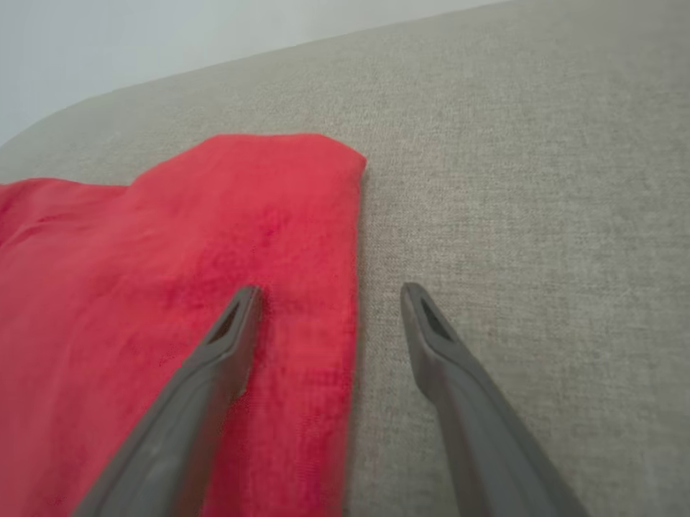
point column 236, row 42 distance from lens	54.2 cm
point column 516, row 21 distance from lens	22.8 cm
point column 503, row 167 distance from lens	13.7 cm
point column 371, row 184 distance from lens	15.3 cm
point column 434, row 145 distance from lens	15.9 cm
